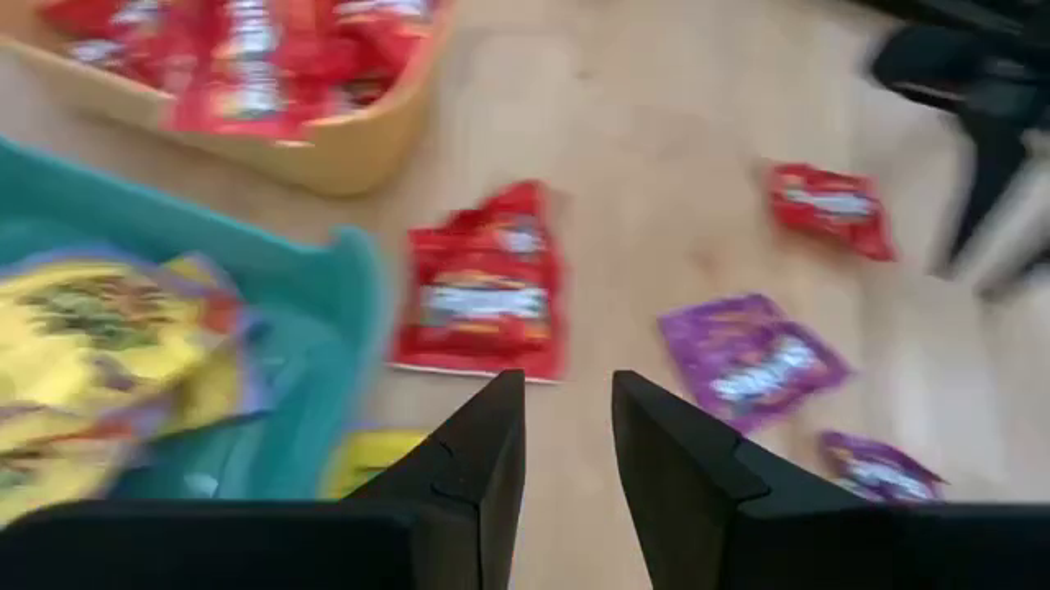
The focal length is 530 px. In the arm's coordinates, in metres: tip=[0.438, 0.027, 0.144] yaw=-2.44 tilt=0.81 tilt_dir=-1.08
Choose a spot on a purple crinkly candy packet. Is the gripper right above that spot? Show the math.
Purple crinkly candy packet: pixel (880, 474)
Going straight down, the gripper lands at: (483, 477)
Error right in the picture ≈ 0.198 m
Error up in the picture ≈ 0.005 m
Picture right, in the arm's axes = (cos(yaw), sin(yaw)) = (cos(-2.44), sin(-2.44)) = (-0.764, -0.645)
Picture up, in the arm's axes = (-sin(yaw), cos(yaw)) = (0.645, -0.764)
Move = error right × picture right + error up × picture up = 0.198 × (-0.764, -0.645) + 0.005 × (0.645, -0.764) = (-0.148, -0.132) m
Goal = tip + move = (0.438, 0.027) + (-0.148, -0.132) = (0.290, -0.105) m
Distance to move = √((-0.148)² + (-0.132)²) = 0.198 m
Lined up (within 0.02 m)? 0.198 ≥ 0.02, so no
